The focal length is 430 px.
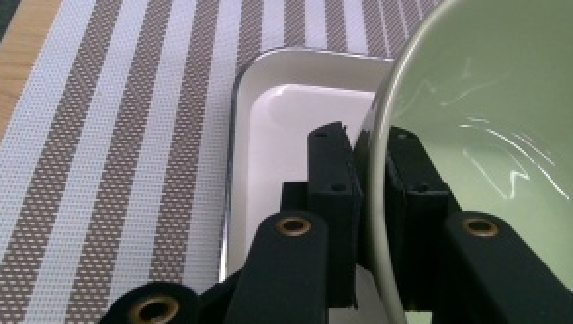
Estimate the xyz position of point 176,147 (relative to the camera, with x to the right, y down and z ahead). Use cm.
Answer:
(-4.3, -0.6, 17.5)

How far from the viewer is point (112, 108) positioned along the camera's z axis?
0.179 m

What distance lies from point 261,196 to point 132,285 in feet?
0.177

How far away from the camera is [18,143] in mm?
165

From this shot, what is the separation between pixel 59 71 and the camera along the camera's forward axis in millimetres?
183

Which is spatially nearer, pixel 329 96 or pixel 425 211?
pixel 425 211

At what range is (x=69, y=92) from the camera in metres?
0.179

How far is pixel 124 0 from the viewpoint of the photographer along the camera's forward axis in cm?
20.7

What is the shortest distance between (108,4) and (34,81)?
0.052 m

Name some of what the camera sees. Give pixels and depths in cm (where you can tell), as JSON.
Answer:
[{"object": "white square dish", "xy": [286, 102], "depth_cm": 19.2}, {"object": "pale green bowl", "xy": [572, 157]}]

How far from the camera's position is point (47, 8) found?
0.197 metres

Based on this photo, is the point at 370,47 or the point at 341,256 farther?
the point at 370,47

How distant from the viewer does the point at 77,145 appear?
0.168 meters

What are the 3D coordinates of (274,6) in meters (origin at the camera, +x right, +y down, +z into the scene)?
(-0.006, -0.083, 0.223)

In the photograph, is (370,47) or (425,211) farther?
(370,47)

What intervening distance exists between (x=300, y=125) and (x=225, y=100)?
0.035 meters

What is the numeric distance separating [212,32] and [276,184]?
8.6cm

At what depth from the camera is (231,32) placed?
0.209 m
